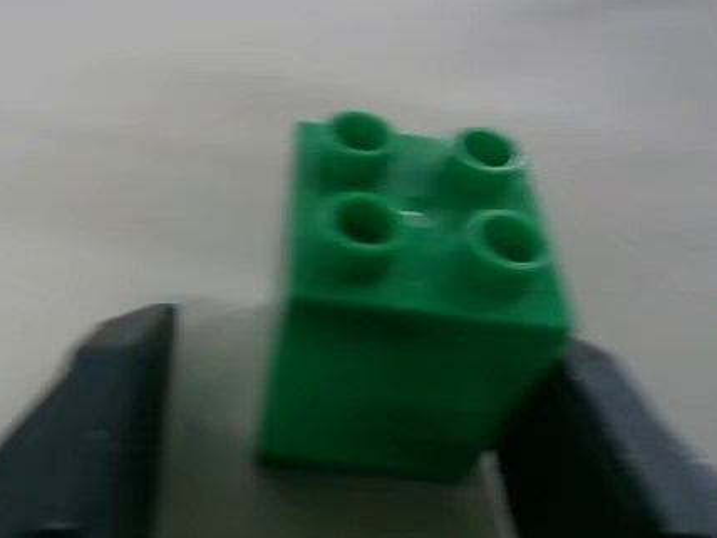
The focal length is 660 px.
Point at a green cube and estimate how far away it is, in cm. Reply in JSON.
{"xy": [412, 305], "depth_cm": 7.1}
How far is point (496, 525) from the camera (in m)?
0.081
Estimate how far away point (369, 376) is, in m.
0.079
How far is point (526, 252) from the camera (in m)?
0.075
